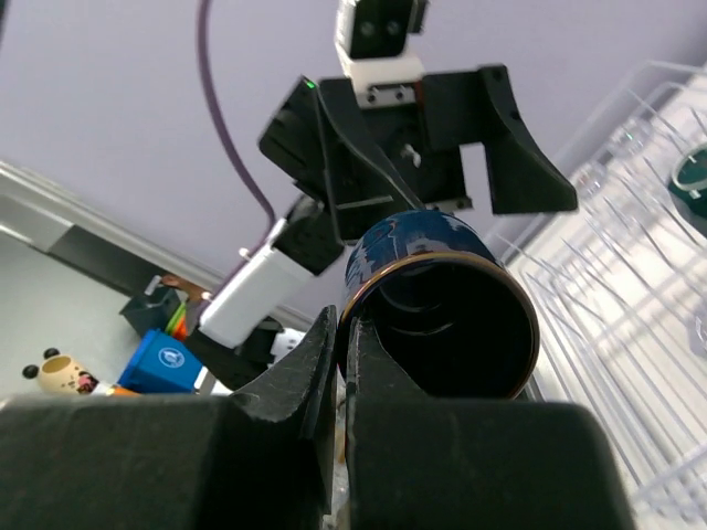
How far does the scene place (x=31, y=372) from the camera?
237.7 cm

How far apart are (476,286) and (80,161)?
799 millimetres

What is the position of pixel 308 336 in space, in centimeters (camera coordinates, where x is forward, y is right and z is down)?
(11.0, -1.4, 1.9)

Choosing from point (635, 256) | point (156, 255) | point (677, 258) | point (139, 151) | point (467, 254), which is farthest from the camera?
point (156, 255)

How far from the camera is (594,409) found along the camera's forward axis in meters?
0.473

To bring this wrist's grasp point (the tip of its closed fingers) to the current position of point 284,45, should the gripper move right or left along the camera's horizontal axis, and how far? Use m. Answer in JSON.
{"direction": "left", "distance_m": 0.109}

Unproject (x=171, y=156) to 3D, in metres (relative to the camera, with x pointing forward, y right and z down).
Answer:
(0.728, -0.322, -0.179)

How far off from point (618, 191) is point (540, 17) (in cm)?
26.9

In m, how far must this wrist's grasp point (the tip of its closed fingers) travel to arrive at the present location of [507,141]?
0.182

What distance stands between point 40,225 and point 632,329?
3.930 metres

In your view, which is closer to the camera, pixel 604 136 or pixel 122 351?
pixel 604 136

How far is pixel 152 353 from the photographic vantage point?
2775 millimetres

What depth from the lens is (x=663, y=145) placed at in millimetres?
570

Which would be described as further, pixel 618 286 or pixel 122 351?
pixel 122 351

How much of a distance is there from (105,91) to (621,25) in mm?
778

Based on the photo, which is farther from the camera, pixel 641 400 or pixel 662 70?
pixel 662 70

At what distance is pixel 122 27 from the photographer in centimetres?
63.0

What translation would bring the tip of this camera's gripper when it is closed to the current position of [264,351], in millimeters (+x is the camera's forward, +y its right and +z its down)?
(399, -119, 95)

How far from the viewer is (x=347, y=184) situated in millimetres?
262

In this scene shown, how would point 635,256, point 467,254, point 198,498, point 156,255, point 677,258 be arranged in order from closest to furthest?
point 198,498 → point 467,254 → point 677,258 → point 635,256 → point 156,255

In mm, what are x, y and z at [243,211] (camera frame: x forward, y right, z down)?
(776, -213, -91)

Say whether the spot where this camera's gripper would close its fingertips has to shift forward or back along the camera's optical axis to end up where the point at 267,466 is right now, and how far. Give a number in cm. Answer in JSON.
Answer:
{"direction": "back", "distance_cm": 10.2}

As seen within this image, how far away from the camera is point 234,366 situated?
20.90 inches

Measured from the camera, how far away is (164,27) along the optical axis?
627mm

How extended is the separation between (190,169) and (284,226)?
42.0 centimetres

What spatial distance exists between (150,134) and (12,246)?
3330mm

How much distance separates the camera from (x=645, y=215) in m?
0.541
